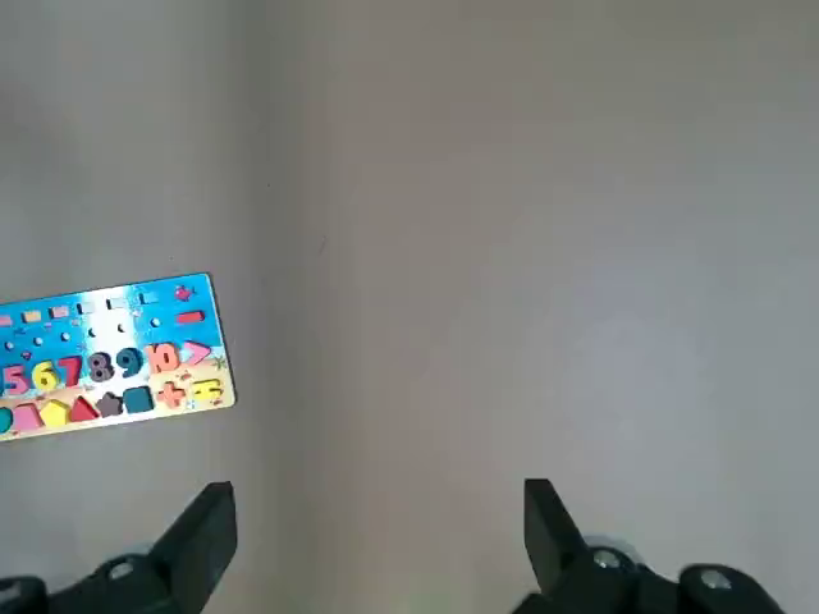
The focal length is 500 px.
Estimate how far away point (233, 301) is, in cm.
63.6
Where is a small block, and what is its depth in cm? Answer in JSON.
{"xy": [137, 399], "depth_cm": 64.6}
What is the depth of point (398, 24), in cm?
59.3
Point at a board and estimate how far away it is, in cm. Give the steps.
Pixel: (132, 352)
Endpoints: (97, 289), (118, 424)
Span in the image = √((118 − 97)² + (424 − 289)²) = 137 px
Physical span ≈ 18.0 cm
Distance = focal length × physical span ÷ span in the image = 500 × 18.0 ÷ 137 = 65.7 cm
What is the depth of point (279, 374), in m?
0.65
